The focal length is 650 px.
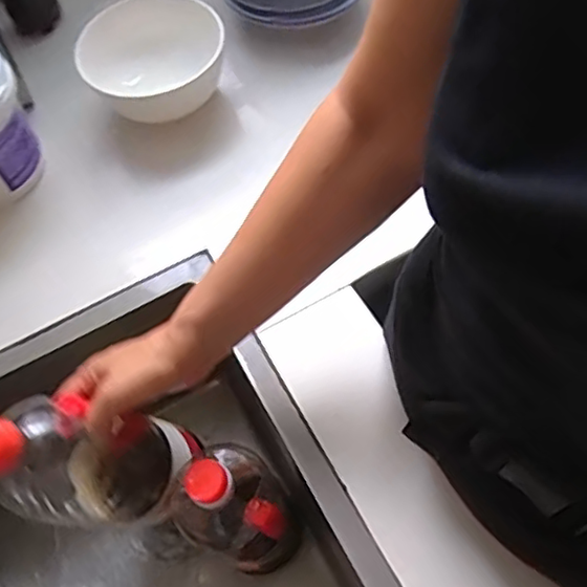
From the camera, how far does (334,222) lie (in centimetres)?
43.4

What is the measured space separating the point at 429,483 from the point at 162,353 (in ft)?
0.770

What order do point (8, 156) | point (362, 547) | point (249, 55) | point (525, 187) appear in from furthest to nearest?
1. point (249, 55)
2. point (8, 156)
3. point (362, 547)
4. point (525, 187)

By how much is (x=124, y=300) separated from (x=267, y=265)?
21.2 cm

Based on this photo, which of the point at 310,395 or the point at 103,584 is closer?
the point at 310,395

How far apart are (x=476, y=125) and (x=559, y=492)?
0.215 metres

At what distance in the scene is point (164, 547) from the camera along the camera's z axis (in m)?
0.681

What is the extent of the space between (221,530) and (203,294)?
0.195m

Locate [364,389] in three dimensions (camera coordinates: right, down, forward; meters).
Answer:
(0.061, 0.082, 0.551)

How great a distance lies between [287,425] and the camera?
540mm

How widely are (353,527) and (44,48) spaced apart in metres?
0.663

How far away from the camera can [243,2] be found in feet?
2.312

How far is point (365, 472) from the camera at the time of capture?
0.520 metres

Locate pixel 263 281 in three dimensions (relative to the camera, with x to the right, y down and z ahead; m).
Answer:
(-0.021, -0.008, 0.451)

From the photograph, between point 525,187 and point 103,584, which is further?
point 103,584

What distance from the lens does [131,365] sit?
1.526 feet

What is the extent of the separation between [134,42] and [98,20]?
0.042 metres

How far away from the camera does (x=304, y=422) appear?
1.773 feet

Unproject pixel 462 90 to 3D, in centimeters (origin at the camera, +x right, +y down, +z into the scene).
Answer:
(6.4, -7.7, 24.4)

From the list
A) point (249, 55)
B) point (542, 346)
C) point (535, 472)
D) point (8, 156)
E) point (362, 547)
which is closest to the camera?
point (542, 346)

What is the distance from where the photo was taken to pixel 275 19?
0.701 meters

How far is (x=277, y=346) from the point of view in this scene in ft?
1.882

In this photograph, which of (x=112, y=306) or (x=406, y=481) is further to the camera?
(x=112, y=306)
